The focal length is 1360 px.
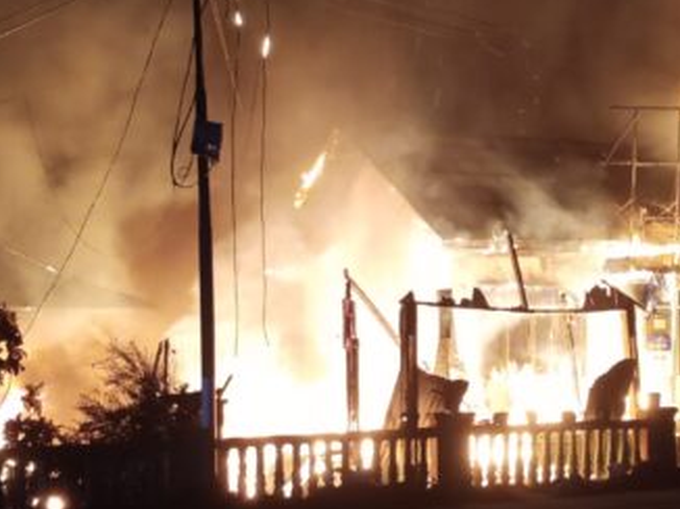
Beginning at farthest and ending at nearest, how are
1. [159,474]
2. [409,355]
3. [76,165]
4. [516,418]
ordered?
[76,165], [516,418], [409,355], [159,474]

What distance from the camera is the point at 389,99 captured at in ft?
91.4

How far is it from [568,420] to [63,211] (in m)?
13.7

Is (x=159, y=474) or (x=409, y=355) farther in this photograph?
(x=409, y=355)

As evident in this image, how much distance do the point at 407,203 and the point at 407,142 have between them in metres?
2.31

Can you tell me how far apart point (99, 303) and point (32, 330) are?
1198 mm

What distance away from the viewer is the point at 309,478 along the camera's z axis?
489 inches

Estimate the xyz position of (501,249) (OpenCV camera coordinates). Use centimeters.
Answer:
(237, -8, 1991)

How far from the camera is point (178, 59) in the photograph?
1036 inches

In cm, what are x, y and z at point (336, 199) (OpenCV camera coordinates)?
(-5, -95, 2334)

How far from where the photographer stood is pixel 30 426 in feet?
42.5

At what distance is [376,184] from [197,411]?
8727 mm

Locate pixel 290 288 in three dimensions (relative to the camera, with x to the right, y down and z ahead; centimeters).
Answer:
(-86, 60, 2370)

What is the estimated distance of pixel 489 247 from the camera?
19.9 metres

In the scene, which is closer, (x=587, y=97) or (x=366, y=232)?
(x=366, y=232)

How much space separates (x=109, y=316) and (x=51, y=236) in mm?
2332

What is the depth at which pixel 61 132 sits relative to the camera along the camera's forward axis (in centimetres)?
2597

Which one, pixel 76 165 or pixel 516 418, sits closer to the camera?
pixel 516 418

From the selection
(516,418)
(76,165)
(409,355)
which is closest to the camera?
(409,355)

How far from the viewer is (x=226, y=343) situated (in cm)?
2306

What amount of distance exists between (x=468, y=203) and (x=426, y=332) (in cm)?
215

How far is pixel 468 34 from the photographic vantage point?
28.5m

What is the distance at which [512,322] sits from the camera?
2092cm
